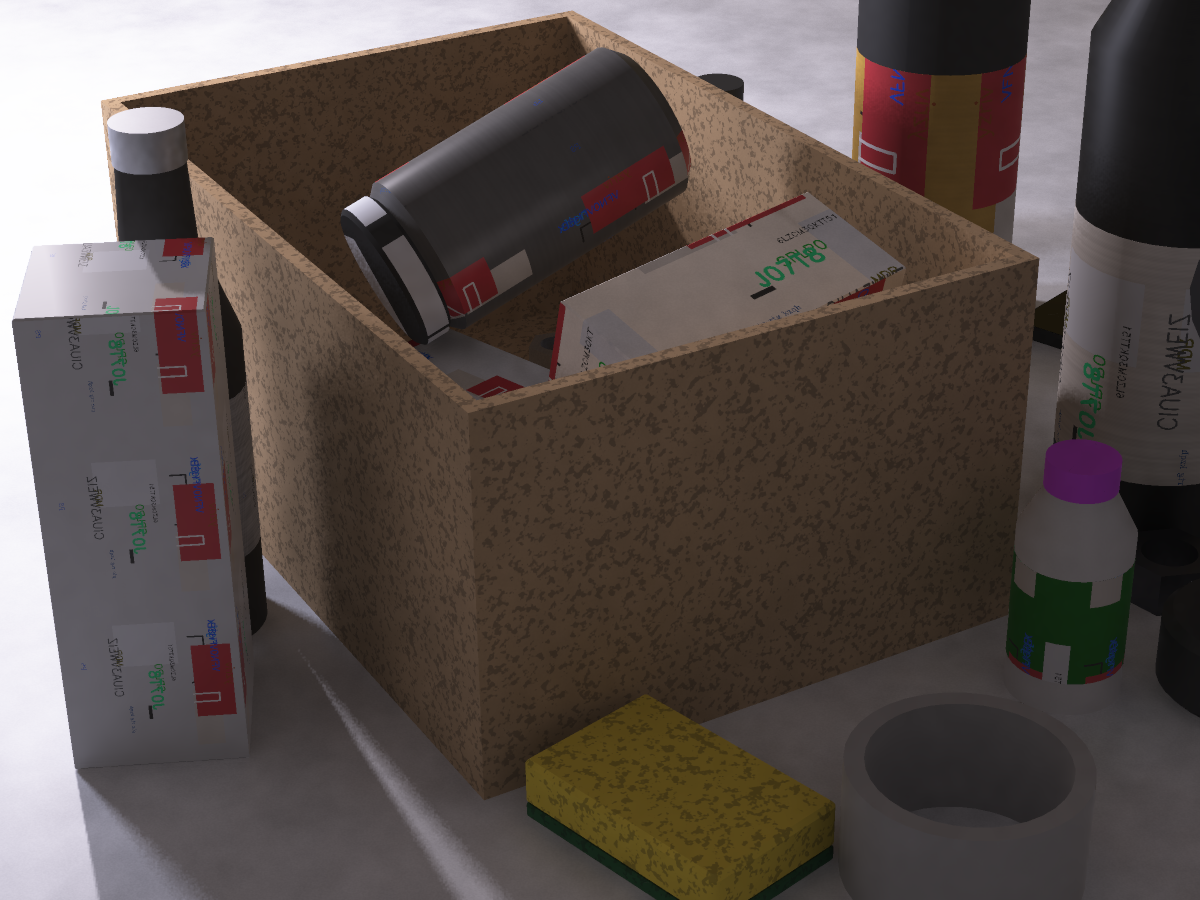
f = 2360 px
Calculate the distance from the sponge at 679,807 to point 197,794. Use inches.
Around 7.7 inches.
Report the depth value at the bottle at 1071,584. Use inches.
Around 36.8 inches.
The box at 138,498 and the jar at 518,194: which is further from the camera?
The jar.
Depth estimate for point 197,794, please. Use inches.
Around 36.3 inches.
